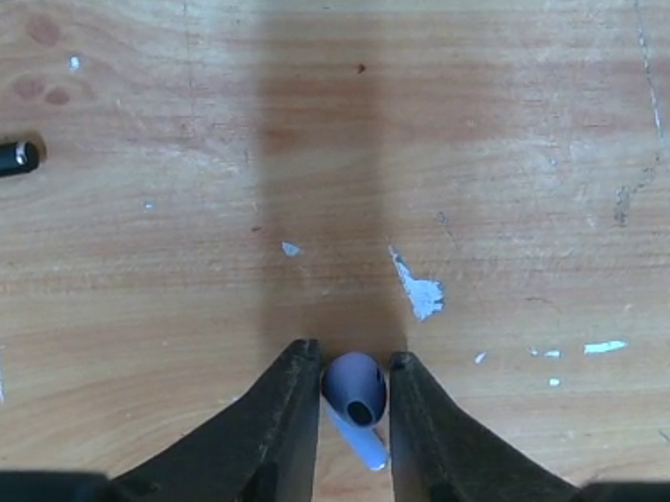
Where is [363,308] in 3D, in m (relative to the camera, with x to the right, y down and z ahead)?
(0.006, 0.012, 0.144)

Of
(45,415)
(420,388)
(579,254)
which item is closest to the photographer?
(420,388)

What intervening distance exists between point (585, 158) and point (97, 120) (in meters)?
0.09

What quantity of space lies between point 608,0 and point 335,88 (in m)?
0.05

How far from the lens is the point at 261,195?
0.13 metres

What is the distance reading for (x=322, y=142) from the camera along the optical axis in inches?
5.08

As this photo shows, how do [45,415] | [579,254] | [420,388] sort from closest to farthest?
[420,388] < [579,254] < [45,415]

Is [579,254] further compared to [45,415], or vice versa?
[45,415]

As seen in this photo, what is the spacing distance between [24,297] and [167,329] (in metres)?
0.03

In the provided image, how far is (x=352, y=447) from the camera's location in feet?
0.52

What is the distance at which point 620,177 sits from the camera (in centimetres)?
13.1

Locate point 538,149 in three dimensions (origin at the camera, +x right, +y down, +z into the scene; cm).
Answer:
(3.8, -1.9, 12.8)

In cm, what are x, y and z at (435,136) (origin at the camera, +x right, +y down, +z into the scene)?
(1.8, -2.1, 12.8)

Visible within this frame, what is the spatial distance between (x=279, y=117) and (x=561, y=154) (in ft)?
0.17

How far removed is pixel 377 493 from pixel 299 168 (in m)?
0.08

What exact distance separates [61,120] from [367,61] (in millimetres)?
56

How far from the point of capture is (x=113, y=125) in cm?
12.9

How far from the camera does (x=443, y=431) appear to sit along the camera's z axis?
0.10m

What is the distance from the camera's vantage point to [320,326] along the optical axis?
146 millimetres

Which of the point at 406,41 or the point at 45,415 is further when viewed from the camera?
the point at 45,415

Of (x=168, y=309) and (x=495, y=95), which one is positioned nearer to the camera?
(x=495, y=95)

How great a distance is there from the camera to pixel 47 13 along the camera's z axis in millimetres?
120

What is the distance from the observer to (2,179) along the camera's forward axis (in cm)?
13.4
